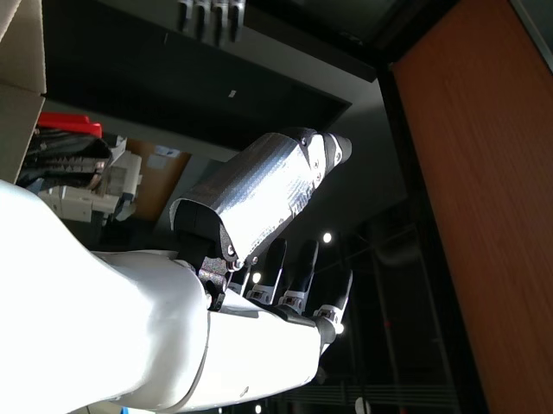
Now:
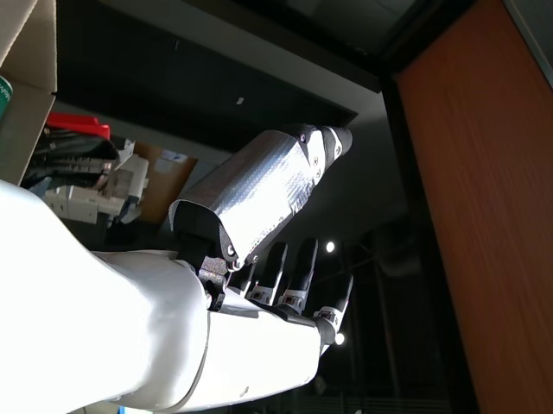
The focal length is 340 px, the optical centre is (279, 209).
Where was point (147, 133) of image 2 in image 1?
[139, 129]
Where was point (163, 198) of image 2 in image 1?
[158, 194]
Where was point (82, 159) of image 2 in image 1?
[74, 158]
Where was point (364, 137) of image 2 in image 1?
[360, 128]
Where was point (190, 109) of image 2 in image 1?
[182, 104]
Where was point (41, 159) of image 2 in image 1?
[32, 160]
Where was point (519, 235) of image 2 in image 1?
[523, 226]
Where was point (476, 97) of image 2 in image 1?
[475, 86]
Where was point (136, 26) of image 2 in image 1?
[124, 20]
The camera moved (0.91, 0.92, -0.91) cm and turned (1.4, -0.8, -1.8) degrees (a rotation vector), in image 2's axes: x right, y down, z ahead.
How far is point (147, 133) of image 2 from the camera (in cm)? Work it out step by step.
In image 1: (139, 129)
Lens distortion: small
With the camera's turn undone = (139, 129) rotated by (-1.4, 0.8, 1.8) degrees = (148, 134)
Shift in x = 148 - 147 = 1 px, too small to triangulate
Depth by eye ≈ 282.2 cm
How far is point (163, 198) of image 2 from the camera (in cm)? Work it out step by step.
In image 1: (158, 194)
Lens distortion: small
With the camera's turn undone = (158, 194) rotated by (-1.4, 0.8, 1.8) degrees = (164, 199)
Shift in x = 164 - 163 = 1 px, too small to triangulate
Depth by eye ≈ 460.6 cm
